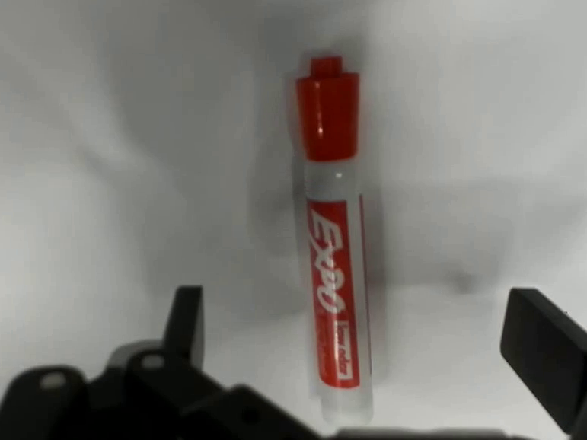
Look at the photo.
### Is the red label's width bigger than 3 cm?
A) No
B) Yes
A

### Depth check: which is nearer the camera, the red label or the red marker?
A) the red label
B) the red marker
B

